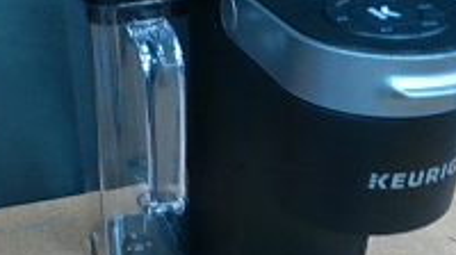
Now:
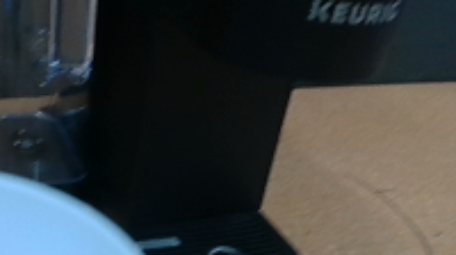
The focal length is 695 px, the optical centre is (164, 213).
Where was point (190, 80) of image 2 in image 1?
[272, 210]
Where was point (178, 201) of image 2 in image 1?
out of view
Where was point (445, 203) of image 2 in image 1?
out of view
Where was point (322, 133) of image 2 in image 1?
hidden
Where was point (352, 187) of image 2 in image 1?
[455, 254]
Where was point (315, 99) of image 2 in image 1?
hidden
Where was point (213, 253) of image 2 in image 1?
out of view
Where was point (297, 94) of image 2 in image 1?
hidden
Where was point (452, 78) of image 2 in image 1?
out of view
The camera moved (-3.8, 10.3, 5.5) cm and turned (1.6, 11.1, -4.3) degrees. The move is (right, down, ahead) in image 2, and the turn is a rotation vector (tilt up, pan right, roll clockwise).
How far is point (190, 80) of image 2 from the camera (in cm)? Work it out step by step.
Same point in image 1: (272, 210)
Lens distortion: small
With the camera's turn undone = (272, 210) rotated by (-1.6, -11.1, 4.3) degrees = (136, 232)
Shift in y = 232 − 80 = 152 px
Pixels from centre = 232 − 213 = 19 px
Depth = (focal length × move down − pixels from centre × move ahead) / shift = (695 × 10.3 − 19 × 5.5) / 152 = (7158.5 − 104.5) / 152 = 7054 / 152 = 46.4 cm
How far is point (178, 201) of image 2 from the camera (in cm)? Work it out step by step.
Same point in image 1: out of view, so can't triangulate
Depth by eye ≈ 52.2 cm
